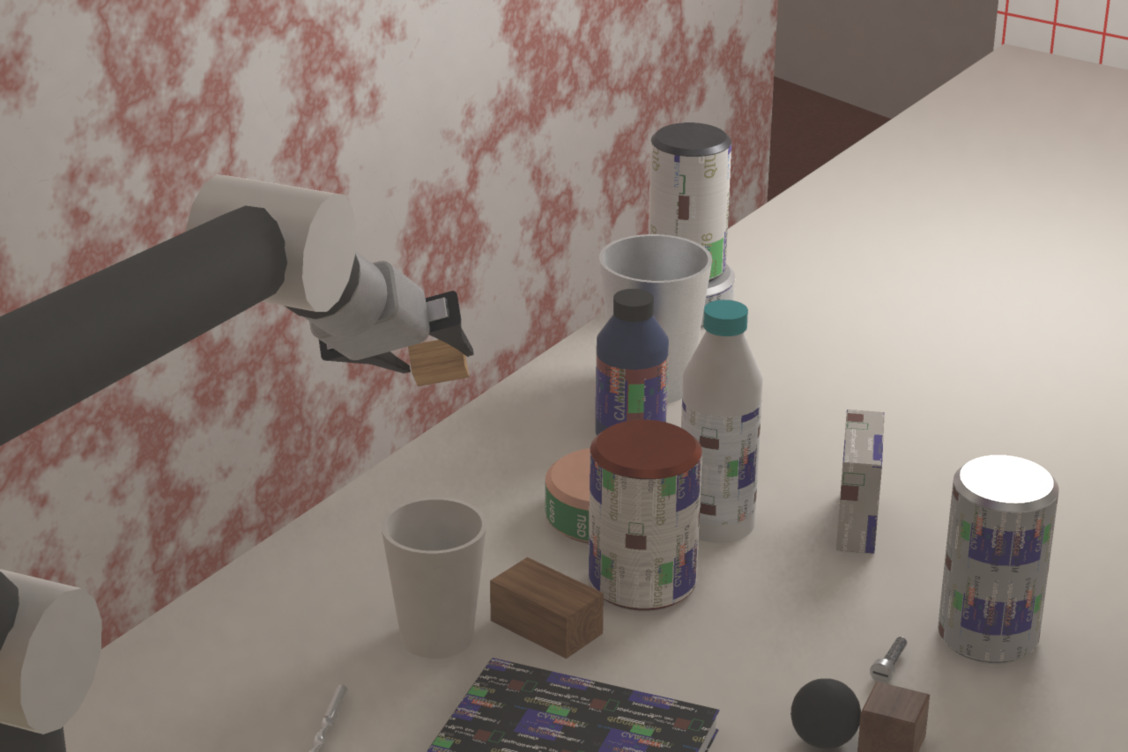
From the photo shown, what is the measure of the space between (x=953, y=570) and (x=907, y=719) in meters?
0.132

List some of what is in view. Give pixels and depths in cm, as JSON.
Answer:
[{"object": "box", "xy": [860, 482], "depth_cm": 151.3}, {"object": "block", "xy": [436, 363], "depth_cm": 157.5}]

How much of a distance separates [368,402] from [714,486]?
68.5 cm

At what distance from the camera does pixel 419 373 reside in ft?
5.168

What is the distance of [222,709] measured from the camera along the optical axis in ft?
4.522

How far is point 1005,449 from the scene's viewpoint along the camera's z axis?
1.669 m

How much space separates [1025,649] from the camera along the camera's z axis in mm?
1423

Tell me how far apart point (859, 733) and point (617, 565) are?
212 mm

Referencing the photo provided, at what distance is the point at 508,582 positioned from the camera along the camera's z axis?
144.8 centimetres

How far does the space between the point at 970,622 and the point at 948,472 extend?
243 millimetres

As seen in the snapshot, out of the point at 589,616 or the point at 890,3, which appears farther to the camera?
the point at 890,3

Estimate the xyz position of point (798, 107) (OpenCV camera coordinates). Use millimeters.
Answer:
(463, -529, 4342)

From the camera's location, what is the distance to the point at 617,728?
1.337 m

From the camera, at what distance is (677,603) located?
4.870ft

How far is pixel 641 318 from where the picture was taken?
1.629m

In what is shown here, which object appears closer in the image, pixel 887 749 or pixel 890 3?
pixel 887 749

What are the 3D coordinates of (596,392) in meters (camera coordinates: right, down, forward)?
(0.024, 0.012, 1.669)

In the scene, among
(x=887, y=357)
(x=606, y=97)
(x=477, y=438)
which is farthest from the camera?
(x=606, y=97)
